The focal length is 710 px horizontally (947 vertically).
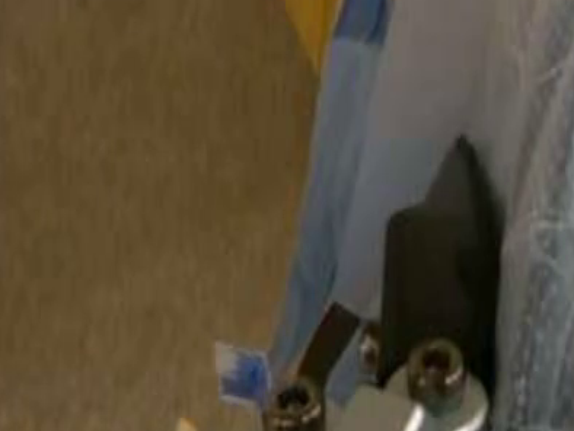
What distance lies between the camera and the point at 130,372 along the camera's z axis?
21.37 inches

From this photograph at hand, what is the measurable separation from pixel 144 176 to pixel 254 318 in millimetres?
135

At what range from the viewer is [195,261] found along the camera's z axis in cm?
58.2

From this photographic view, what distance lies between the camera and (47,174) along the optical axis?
61.6 cm

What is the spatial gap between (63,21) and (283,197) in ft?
0.801

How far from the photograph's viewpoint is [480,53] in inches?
4.25

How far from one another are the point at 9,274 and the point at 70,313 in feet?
0.176

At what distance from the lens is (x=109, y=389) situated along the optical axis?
0.537 meters

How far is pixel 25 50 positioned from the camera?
2.208 feet

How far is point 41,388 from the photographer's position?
0.539m

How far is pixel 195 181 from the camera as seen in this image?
0.614 metres

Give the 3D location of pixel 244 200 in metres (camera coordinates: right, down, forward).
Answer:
(-0.031, -0.010, 0.607)

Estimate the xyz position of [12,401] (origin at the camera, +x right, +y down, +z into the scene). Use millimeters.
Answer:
(-183, 95, 535)

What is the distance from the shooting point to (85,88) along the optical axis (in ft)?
2.152

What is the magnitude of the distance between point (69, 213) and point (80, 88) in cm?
9.8

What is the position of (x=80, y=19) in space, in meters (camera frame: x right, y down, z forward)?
(-0.180, -0.133, 0.690)

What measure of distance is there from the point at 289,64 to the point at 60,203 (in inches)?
8.40

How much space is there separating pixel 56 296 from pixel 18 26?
0.216m
